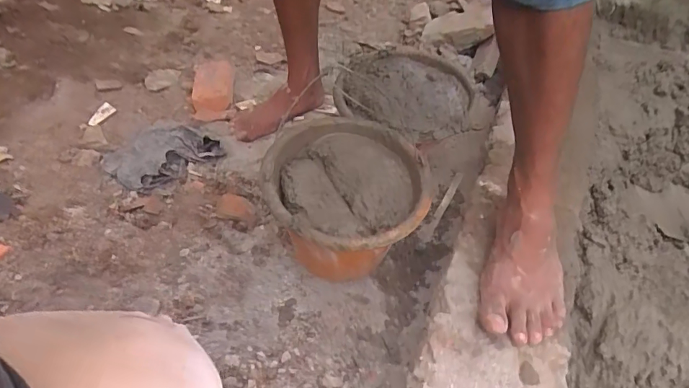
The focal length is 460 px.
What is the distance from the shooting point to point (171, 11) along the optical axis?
123.4 cm

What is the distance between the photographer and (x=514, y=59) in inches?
21.80

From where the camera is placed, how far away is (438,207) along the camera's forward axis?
0.838 metres

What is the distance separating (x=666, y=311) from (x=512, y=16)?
1.635 feet

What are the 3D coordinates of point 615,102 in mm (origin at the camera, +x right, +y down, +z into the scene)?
(592, -200, 1010)

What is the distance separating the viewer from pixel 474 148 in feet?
3.167

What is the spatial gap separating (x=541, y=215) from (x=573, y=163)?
22.5cm

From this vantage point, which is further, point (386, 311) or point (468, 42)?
point (468, 42)

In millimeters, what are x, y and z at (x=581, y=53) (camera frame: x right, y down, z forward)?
(252, -150, 491)

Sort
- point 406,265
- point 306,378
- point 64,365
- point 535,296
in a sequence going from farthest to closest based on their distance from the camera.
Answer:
point 406,265 → point 306,378 → point 535,296 → point 64,365

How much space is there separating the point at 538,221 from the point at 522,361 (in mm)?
162

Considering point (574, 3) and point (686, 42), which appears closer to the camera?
point (574, 3)

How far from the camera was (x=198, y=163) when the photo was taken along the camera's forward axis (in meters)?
0.863

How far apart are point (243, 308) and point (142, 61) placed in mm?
711

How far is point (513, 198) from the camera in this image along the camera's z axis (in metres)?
0.577

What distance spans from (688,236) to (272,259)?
2.503 feet

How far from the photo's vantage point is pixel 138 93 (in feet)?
3.312

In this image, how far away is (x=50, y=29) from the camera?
44.22 inches

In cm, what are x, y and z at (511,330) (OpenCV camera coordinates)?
(18.6, 15.2, 51.5)

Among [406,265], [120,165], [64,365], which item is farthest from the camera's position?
[120,165]

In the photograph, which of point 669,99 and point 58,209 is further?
point 669,99

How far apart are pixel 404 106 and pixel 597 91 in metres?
0.503

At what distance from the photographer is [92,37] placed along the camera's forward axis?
3.689 ft
